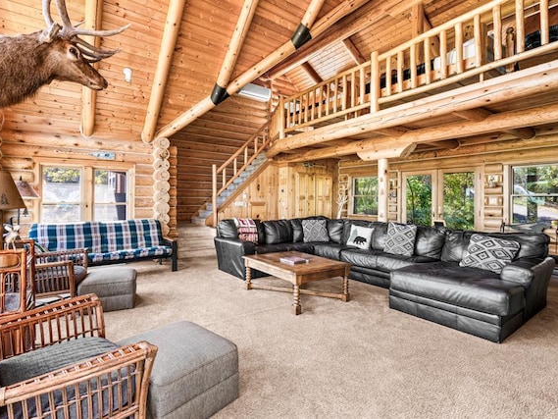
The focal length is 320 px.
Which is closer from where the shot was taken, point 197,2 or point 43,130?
point 197,2

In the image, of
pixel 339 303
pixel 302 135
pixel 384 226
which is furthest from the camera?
pixel 302 135

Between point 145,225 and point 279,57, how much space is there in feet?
11.9

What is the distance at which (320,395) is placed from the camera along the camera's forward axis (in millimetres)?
1950

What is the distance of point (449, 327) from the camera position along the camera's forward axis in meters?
2.99

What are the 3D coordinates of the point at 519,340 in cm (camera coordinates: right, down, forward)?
(209, 113, 272)

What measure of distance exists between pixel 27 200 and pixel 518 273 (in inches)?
277

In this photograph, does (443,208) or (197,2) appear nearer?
(197,2)

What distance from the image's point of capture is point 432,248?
444 centimetres

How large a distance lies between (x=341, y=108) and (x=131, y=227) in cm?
423

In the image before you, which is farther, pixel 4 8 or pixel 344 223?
pixel 344 223

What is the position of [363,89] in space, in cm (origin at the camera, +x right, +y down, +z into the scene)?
(137, -194, 513)

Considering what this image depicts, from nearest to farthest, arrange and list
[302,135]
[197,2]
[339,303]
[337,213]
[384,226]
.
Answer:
[339,303], [197,2], [384,226], [302,135], [337,213]

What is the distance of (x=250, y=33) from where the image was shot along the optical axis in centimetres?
490

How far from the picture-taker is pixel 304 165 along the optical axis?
8.54 metres

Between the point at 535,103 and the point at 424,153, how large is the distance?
3065 millimetres

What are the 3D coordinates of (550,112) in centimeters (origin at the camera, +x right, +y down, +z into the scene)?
(329, -118, 379)

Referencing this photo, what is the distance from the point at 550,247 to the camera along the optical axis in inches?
209

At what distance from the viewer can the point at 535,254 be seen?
339cm

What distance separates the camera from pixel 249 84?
8155 mm

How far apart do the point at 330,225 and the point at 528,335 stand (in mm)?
3582

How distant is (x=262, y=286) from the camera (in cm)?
443

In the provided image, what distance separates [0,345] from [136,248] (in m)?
3.86
